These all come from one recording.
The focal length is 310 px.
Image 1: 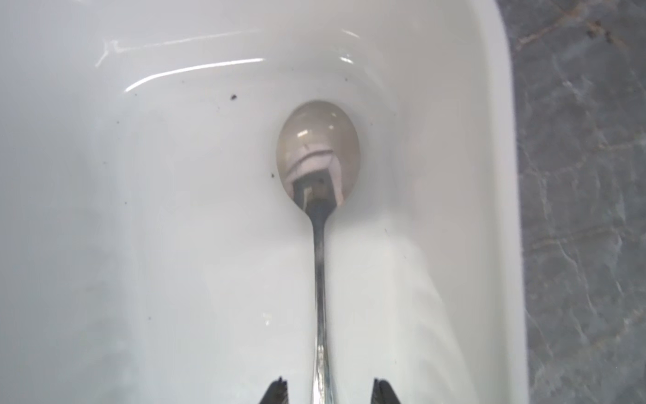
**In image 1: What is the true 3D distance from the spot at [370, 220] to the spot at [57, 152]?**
12.6 centimeters

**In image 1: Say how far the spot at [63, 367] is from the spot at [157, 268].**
4.6 centimeters

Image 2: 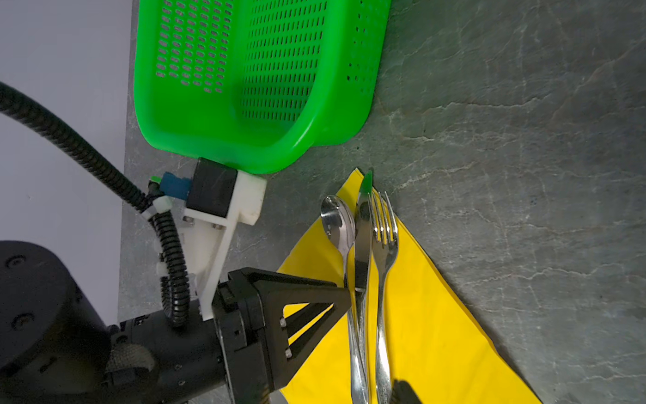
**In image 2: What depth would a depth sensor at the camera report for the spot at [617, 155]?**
16.4 centimeters

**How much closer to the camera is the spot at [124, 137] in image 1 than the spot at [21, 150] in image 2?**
38.4 centimeters

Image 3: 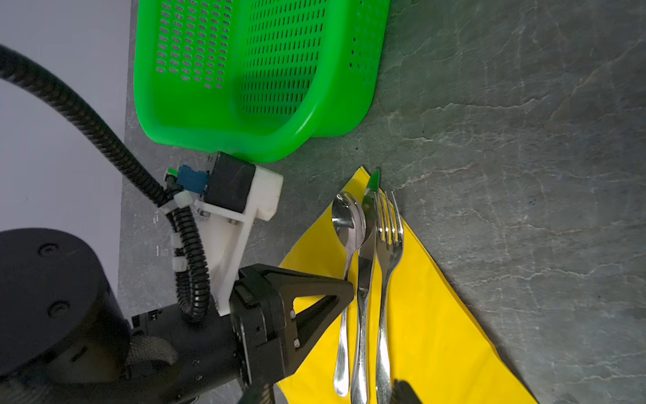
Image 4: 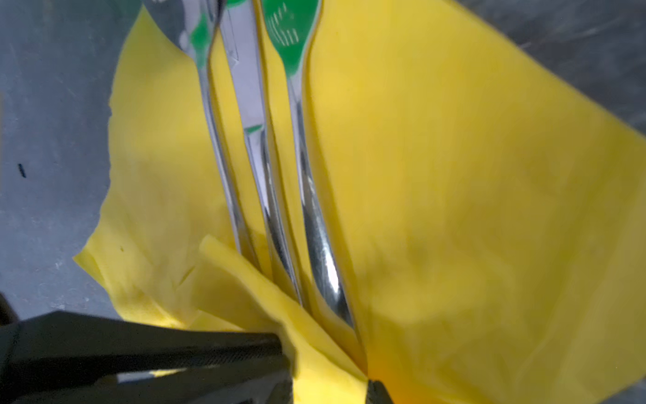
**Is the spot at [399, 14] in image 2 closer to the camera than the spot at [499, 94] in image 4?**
nope

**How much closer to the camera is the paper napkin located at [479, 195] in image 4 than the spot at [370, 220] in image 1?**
6.1 centimeters

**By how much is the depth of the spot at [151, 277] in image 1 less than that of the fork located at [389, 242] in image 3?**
10.0 centimeters

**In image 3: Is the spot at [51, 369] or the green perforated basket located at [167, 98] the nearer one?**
the spot at [51, 369]

